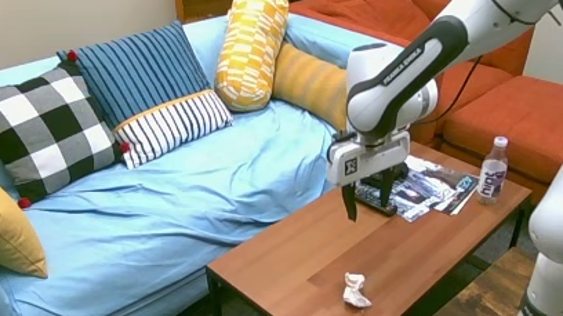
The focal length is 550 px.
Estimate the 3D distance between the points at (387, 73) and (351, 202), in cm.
33.3
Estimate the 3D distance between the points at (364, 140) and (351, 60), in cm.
15.1
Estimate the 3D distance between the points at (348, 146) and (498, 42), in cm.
34.7
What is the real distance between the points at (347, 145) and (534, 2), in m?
0.42
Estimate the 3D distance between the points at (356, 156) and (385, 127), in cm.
17.4
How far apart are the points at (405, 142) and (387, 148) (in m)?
0.05
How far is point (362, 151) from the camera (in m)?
1.06
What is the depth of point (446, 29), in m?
0.77
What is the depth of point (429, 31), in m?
0.79
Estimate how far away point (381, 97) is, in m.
0.87
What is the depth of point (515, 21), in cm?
74.9
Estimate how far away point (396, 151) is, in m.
1.12
